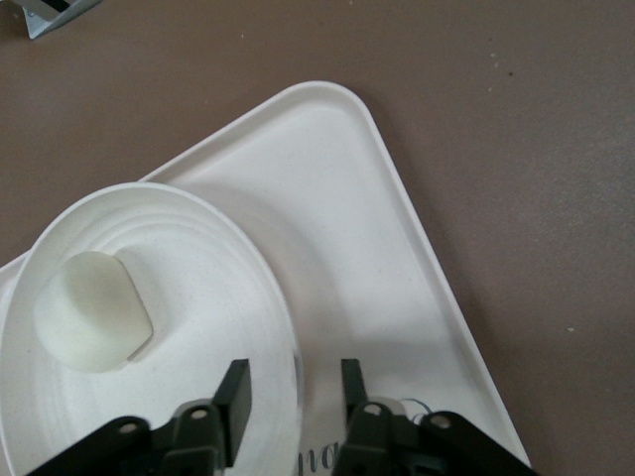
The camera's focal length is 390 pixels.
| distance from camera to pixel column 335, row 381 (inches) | 7 |
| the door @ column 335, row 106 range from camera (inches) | Not visible. |
